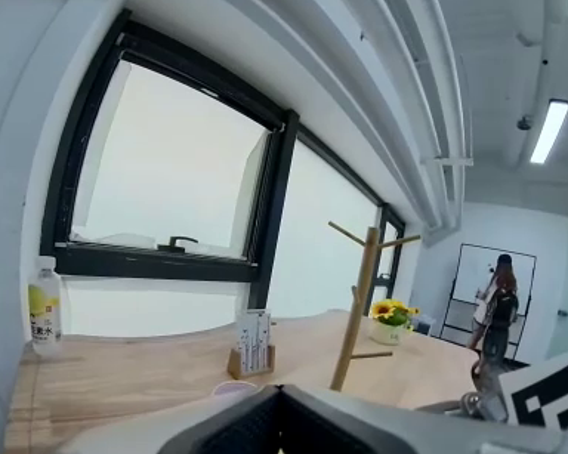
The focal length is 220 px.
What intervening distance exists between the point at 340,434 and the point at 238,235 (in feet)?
3.56

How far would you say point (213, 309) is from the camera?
0.98 metres

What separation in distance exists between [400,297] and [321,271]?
76.24 inches

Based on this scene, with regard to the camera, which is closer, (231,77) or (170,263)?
(170,263)

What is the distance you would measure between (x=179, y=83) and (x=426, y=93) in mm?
1276

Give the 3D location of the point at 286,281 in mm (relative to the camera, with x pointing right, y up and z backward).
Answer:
(15, -333, -1327)

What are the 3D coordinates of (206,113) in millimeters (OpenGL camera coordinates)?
(-333, 514, -933)

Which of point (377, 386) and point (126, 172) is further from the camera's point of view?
point (126, 172)

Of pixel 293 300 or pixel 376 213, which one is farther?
pixel 376 213

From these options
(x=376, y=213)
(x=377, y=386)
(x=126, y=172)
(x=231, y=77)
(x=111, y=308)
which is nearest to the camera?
(x=377, y=386)

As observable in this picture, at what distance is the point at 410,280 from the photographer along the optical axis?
2.82m

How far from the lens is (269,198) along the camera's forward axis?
113.8 centimetres

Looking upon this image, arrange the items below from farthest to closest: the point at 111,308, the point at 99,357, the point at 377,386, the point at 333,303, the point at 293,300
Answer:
1. the point at 333,303
2. the point at 293,300
3. the point at 111,308
4. the point at 377,386
5. the point at 99,357

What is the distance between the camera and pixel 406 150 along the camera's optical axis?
170.1 cm

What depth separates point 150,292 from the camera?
758 millimetres

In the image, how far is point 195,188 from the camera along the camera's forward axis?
93.5 cm

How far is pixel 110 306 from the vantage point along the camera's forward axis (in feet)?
2.11

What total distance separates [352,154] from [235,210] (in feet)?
3.13

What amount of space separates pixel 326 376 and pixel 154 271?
0.69m

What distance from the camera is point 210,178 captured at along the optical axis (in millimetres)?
984

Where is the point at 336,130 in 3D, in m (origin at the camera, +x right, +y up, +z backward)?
(0.313, 0.582, -1.319)

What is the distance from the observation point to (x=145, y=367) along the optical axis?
13.22 inches

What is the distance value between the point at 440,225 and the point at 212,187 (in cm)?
364.1
